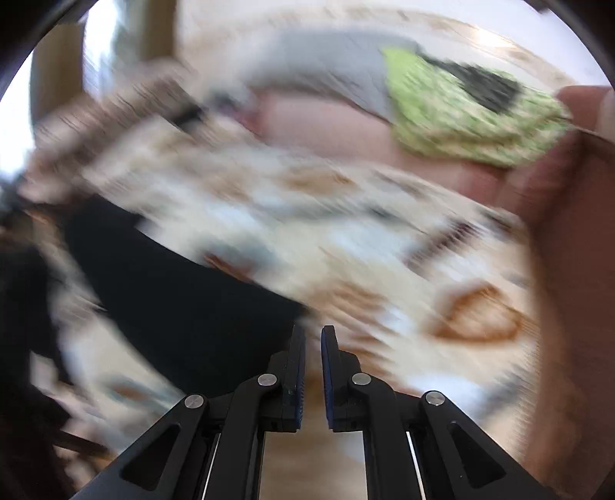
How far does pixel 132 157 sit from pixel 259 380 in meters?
0.83

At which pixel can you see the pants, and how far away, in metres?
(172, 296), 0.226 metres

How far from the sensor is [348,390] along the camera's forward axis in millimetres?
75

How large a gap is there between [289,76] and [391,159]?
15.83 inches

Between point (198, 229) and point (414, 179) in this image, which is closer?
point (198, 229)

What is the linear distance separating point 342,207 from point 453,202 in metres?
0.25

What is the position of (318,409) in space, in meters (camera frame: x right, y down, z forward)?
(0.007, 0.106, 0.162)

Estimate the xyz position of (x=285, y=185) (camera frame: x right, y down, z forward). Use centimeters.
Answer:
(-4.7, -16.6, 42.8)

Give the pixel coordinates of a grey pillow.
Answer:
[329, 65]

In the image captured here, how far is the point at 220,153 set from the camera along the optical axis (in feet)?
1.91

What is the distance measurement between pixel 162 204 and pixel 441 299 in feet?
1.57

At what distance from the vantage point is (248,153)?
0.58 meters

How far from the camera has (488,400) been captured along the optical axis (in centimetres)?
15.1

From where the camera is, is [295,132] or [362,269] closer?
[362,269]

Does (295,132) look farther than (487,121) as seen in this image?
Yes

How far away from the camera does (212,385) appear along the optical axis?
0.17 m

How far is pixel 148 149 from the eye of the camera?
1.874 feet

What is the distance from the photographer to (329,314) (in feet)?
0.75

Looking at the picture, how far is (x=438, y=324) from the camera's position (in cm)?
22.2

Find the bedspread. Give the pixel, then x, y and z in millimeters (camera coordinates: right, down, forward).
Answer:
(346, 239), at (48, -43, 308)
